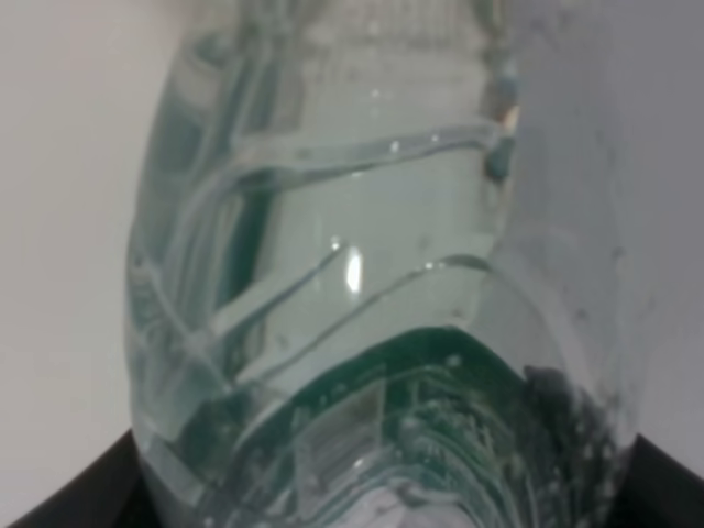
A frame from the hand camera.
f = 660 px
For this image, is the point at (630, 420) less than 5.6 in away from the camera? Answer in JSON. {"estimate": false}
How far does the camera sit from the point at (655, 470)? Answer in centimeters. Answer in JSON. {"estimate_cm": 8.3}
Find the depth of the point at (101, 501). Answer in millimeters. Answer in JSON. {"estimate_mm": 79}
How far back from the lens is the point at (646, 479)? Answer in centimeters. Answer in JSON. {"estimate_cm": 8.1}
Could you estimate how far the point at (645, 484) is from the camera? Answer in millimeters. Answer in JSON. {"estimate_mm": 80}
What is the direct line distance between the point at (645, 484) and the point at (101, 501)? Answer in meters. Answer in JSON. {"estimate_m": 0.065}
